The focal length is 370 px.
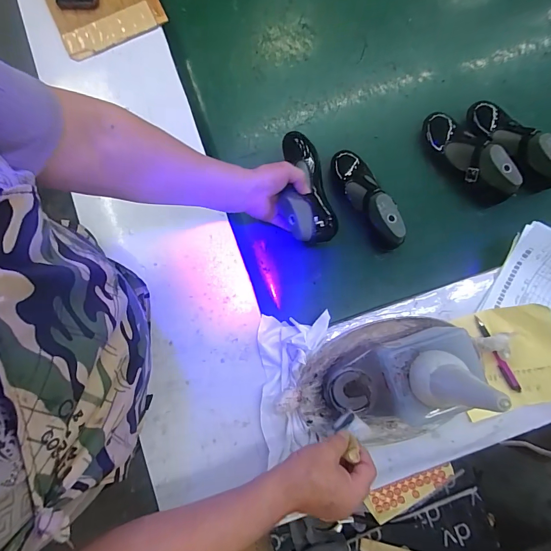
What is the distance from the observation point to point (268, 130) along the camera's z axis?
72.9 centimetres

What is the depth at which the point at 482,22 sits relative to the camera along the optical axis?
2.413 feet

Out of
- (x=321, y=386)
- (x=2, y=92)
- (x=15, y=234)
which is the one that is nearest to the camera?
(x=15, y=234)

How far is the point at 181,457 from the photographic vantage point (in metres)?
0.580

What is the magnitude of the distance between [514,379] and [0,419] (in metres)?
0.646

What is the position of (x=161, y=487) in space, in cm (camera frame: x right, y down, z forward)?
(-17.7, 33.0, 57.2)

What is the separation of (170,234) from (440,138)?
519 millimetres

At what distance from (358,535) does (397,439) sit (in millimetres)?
244

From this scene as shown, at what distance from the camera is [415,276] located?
25.86 inches

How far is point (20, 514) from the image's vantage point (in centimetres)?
21.1

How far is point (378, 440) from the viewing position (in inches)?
21.90

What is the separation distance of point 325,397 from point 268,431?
10.3cm

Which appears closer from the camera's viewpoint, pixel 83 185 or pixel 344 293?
pixel 83 185

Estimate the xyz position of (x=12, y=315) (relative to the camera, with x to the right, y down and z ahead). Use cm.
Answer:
(-15.0, 2.3, 21.0)

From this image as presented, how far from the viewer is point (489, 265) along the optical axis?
2.039 ft

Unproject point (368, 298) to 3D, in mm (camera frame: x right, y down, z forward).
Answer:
(168, 42, 665)

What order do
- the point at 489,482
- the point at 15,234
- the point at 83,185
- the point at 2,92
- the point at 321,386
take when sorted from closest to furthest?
the point at 15,234
the point at 2,92
the point at 83,185
the point at 321,386
the point at 489,482

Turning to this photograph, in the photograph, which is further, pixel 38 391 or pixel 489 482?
pixel 489 482

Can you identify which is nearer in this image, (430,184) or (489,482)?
(430,184)

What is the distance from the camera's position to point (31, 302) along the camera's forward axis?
227 millimetres

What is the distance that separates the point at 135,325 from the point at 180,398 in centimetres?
28.4

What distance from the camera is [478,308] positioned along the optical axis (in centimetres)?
60.1

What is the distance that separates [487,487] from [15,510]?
5.495 ft
